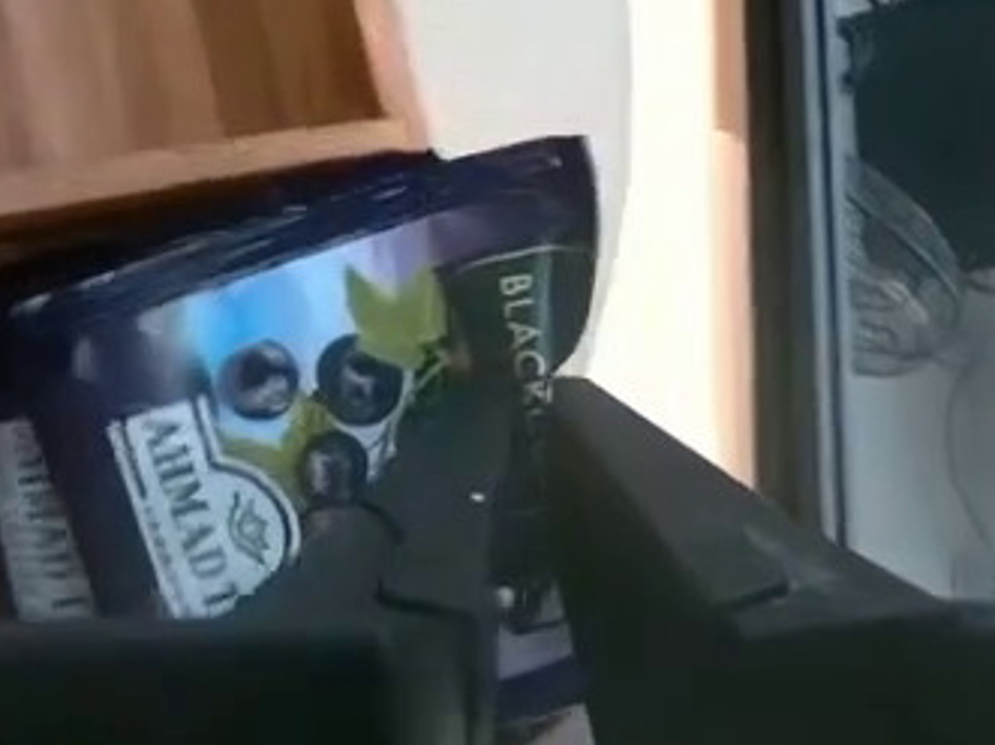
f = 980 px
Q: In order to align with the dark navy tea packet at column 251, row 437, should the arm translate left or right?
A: left
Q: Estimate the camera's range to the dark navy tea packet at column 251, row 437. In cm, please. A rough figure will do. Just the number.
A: 10
